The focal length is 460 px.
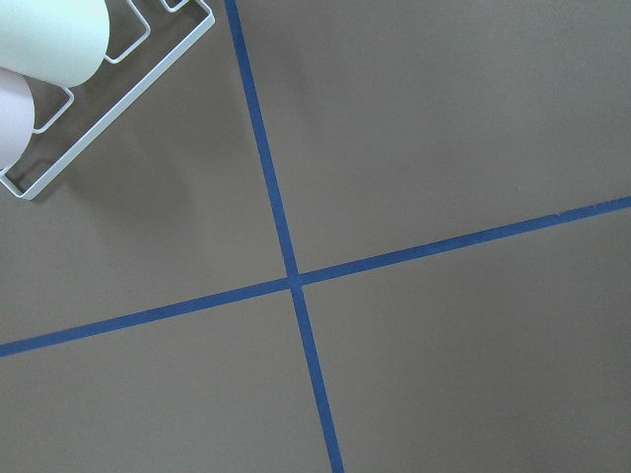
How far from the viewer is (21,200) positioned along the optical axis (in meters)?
0.39

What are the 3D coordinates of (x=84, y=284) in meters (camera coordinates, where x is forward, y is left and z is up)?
(0.389, 0.197, -0.038)

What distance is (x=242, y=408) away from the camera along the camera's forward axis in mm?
385

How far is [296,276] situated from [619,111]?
32.0 cm

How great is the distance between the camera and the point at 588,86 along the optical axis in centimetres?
40.5

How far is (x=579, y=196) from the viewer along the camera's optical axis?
399mm

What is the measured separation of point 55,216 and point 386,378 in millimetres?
314

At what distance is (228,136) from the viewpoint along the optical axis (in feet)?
1.30

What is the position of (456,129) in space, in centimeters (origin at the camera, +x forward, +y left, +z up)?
(40.0, -12.3, 9.6)

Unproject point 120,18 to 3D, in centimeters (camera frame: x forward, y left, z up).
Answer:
(39.8, 17.0, 19.3)

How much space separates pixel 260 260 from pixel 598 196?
0.981 feet

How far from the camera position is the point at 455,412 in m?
0.39

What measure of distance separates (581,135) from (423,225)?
0.16 m

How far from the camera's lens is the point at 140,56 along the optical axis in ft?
1.31

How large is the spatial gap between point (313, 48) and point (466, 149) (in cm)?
16.1

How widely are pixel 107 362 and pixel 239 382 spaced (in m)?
0.11

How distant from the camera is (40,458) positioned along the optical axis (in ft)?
1.25

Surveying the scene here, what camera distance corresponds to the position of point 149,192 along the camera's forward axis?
1.292 ft
